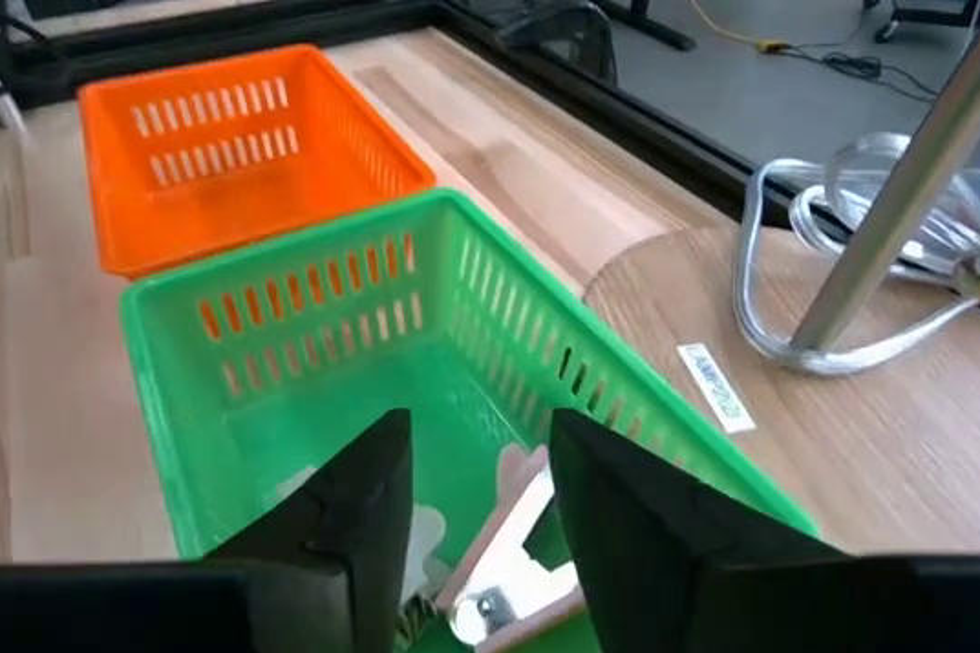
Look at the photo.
[request] Using the camera on my hand, how far up or down is the orange basket @ (x=242, y=147) from where I point? No need to be exact. Tell me briefly.
[reply] 4 cm up in the tool frame.
[request] how far till the fingertips are even with the green basket @ (x=388, y=310)
No need to be exact. Tell me briefly.
[reply] The green basket @ (x=388, y=310) is 11 cm ahead.
[request] Looking down from my wrist, is the green basket @ (x=388, y=310) off to my left? (Y/N)
[reply] Y
[request] Does the orange basket @ (x=242, y=147) lie left or right of the jaws? Tell me briefly.
[reply] From what I can see, left.
